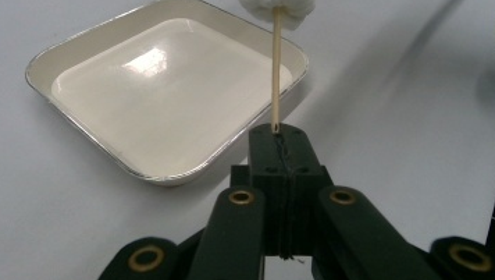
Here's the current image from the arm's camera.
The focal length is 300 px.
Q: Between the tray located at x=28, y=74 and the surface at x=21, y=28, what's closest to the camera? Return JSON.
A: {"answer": "tray located at x=28, y=74"}
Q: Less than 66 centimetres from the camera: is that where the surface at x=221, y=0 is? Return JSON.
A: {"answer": true}
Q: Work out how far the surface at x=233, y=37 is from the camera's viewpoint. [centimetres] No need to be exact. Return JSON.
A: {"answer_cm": 25}
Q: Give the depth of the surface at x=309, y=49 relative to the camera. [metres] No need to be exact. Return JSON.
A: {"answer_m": 0.25}
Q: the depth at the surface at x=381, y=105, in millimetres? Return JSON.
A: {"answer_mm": 215}
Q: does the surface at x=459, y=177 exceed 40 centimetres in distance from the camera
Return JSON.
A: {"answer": false}
